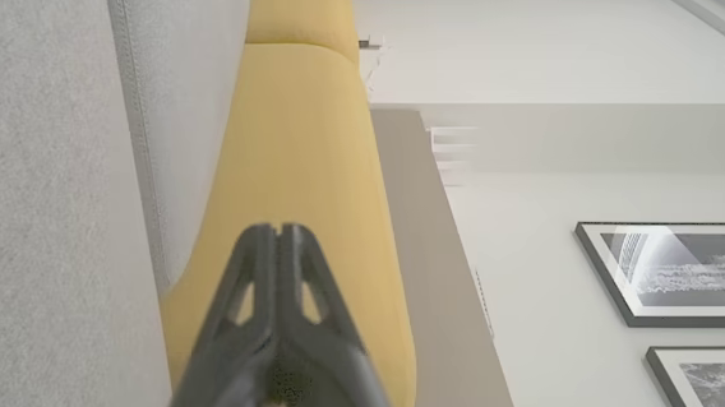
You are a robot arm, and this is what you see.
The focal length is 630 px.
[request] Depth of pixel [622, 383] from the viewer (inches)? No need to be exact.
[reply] Looks like 63 inches.
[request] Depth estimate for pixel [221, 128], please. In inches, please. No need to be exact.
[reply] Around 40 inches.
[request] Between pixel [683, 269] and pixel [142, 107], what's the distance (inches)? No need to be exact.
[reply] About 69 inches.
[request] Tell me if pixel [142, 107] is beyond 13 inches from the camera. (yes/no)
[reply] yes
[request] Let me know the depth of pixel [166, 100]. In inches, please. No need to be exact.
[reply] Approximately 26 inches.
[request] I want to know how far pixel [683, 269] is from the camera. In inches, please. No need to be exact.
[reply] 75 inches from the camera.
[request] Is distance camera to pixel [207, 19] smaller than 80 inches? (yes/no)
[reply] yes
